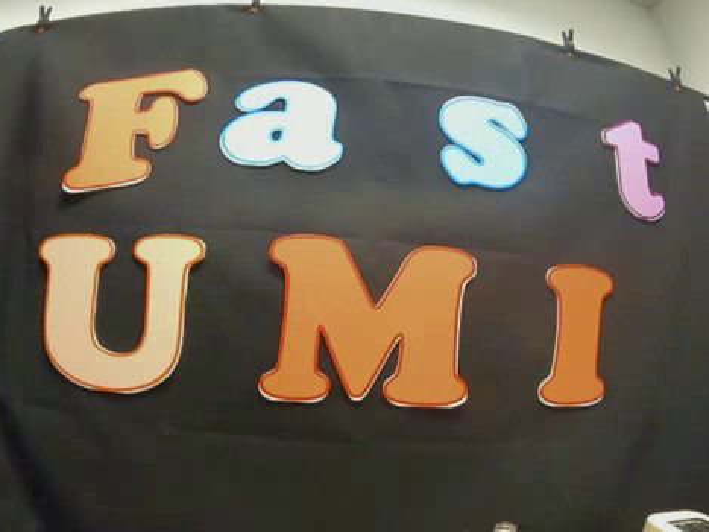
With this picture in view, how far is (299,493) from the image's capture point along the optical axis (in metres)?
0.732

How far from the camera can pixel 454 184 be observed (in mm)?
862

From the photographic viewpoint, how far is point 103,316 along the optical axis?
762mm

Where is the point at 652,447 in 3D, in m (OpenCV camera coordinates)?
(0.636, 0.403, 0.813)

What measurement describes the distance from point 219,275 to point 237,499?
1.437ft

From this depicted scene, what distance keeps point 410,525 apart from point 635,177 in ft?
2.997

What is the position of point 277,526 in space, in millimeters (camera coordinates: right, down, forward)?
(-130, 508, 719)

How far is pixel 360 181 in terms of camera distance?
846 mm

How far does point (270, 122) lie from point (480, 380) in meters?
0.644

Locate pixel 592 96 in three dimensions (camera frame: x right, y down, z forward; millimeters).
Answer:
(540, -451, 951)

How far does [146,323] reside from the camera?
763 mm

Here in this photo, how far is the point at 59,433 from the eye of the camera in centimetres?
71.9

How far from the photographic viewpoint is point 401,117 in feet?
2.880

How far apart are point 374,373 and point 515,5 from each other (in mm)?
1229

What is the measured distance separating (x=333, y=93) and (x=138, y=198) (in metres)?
0.422

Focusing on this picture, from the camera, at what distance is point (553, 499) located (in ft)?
2.503

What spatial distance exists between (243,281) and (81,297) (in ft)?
0.981

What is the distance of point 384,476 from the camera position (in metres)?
0.748
